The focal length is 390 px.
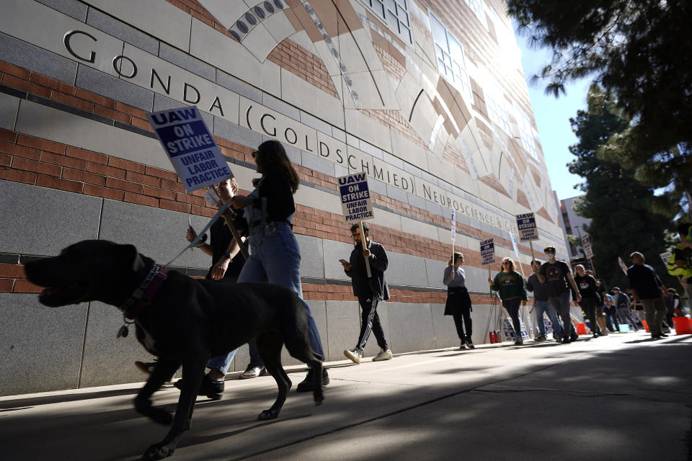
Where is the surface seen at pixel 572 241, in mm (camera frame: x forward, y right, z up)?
(30219, 17441, -860)

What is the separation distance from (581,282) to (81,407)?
10385mm

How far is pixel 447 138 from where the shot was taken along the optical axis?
1260 cm

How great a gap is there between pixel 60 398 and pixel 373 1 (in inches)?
428

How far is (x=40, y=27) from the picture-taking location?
14.5 ft

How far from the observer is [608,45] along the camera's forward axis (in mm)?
6473

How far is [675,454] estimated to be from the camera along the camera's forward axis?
1356 millimetres

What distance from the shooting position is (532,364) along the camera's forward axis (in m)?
4.16

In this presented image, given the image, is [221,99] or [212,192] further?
[221,99]

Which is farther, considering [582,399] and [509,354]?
[509,354]

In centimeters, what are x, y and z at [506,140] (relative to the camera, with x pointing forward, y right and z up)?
(1733, 708, 399)

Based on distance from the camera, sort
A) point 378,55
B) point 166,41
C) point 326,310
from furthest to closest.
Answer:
point 378,55 → point 326,310 → point 166,41

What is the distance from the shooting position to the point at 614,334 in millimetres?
12000

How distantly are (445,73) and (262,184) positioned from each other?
12.1 metres

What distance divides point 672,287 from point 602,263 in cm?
401

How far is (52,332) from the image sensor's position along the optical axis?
388 centimetres

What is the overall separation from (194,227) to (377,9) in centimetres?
839

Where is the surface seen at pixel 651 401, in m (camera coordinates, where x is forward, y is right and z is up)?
(2.18, 1.69, -0.95)

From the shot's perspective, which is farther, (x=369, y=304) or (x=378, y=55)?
(x=378, y=55)

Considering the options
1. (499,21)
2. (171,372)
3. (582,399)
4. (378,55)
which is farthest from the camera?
(499,21)

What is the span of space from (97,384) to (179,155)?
2550 millimetres

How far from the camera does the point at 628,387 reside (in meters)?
2.71

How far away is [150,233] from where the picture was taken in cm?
480
